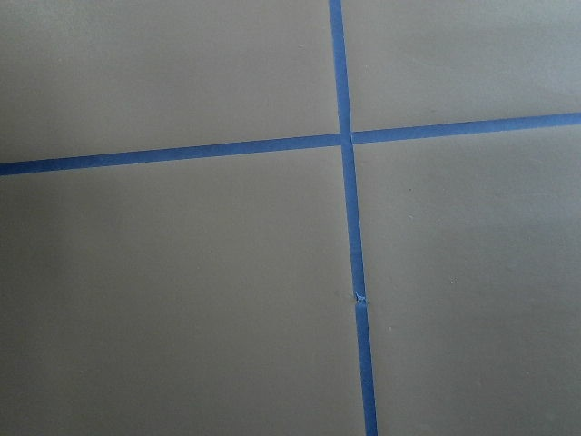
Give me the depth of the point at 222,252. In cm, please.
Roughly 35.4 cm from the viewpoint.
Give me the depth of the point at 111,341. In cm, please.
Roughly 35.6 cm from the viewpoint.
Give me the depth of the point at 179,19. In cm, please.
Roughly 34.9 cm from the viewpoint.
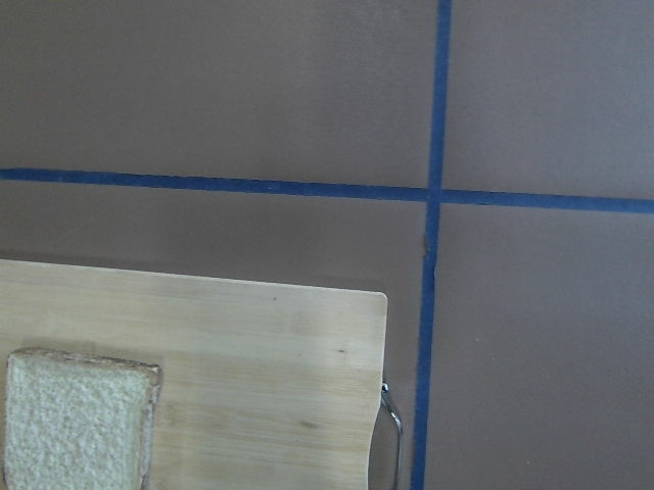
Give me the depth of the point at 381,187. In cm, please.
Roughly 35.6 cm from the viewpoint.
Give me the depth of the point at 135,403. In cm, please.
Roughly 34.1 cm from the viewpoint.
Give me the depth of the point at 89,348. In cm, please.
Roughly 35.7 cm from the viewpoint.
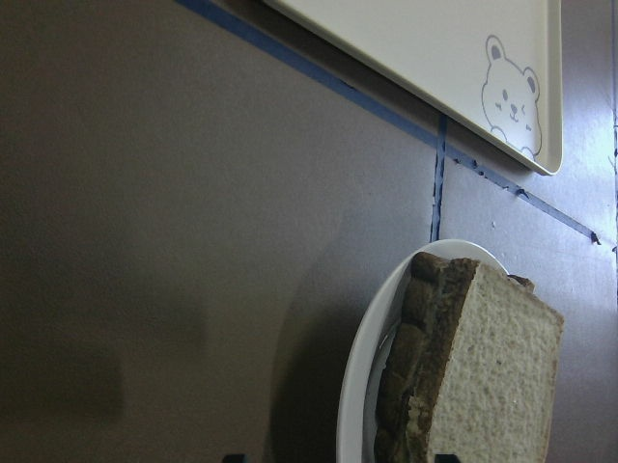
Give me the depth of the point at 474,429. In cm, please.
Roughly 23.0 cm from the viewpoint.
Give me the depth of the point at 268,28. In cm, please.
Roughly 23.7 cm from the viewpoint.
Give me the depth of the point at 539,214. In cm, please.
Roughly 43.0 cm from the viewpoint.
